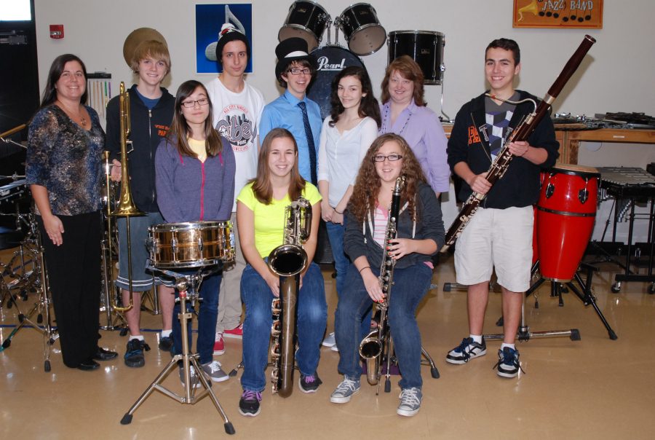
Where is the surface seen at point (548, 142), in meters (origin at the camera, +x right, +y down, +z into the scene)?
(1.29, -0.45, 2.87)

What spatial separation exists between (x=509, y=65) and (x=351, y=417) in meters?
2.13

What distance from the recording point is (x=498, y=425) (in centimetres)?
239

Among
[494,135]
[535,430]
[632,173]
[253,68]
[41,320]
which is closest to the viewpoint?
[535,430]

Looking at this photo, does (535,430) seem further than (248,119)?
No

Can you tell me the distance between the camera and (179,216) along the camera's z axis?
2.63m

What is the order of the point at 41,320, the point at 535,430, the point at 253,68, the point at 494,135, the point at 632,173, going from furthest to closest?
the point at 253,68 → the point at 632,173 → the point at 41,320 → the point at 494,135 → the point at 535,430

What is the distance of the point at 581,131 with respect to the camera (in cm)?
463

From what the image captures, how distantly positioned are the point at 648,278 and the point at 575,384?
243 centimetres

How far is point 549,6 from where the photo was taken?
17.7 ft

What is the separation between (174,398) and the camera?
2352 millimetres

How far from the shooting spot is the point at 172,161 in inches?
103

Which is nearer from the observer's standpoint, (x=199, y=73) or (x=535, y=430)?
(x=535, y=430)

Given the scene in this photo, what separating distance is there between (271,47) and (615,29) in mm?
3843

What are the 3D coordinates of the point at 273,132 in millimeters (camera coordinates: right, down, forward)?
(-297, -476, 2688)

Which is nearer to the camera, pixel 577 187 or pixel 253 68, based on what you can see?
pixel 577 187

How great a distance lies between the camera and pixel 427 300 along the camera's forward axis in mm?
4238

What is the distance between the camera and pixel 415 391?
2.54m

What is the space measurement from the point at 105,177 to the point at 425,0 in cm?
413

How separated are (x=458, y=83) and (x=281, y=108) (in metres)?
3.18

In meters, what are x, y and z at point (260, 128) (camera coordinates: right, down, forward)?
(-0.43, -0.58, 3.12)

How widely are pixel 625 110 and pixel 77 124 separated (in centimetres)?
556

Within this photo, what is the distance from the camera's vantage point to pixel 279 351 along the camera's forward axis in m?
2.48
